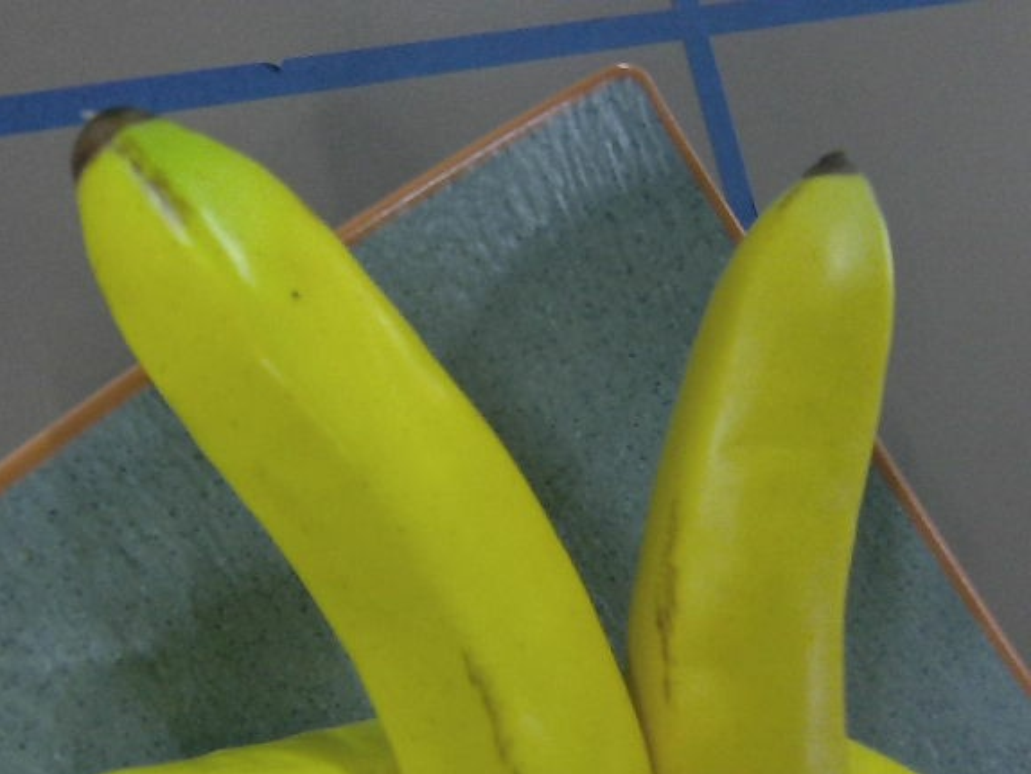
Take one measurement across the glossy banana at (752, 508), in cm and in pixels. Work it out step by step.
Actual size ≈ 3.3 cm
Edge pixels: (651, 504), (857, 513)
Size in the image = √((857 - 651)² + (513 - 504)²) = 206 px
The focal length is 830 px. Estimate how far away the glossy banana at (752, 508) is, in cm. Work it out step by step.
Depth = focal length · actual size / size in the image = 830 · 3.3 / 206 = 13.3 cm
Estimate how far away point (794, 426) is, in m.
0.134
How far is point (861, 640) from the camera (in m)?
0.212
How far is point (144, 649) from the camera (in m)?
0.164
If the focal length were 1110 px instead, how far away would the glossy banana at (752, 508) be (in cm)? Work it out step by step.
Depth = focal length · actual size / size in the image = 1110 · 3.3 / 206 = 17.8 cm
